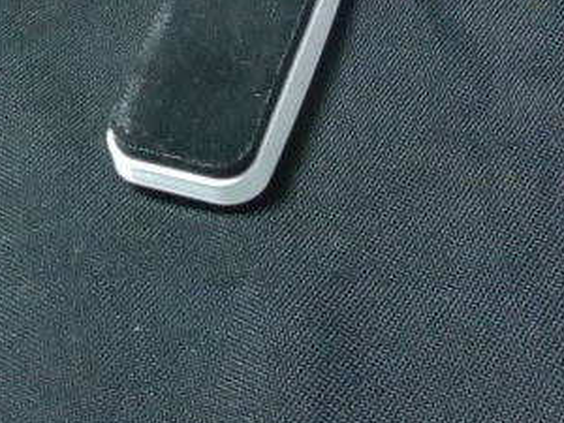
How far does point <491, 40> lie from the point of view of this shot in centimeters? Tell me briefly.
43.6cm from the camera.
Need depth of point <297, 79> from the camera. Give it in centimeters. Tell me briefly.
The depth is 42.0cm.
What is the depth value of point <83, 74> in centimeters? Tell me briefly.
Looks like 44.9cm.
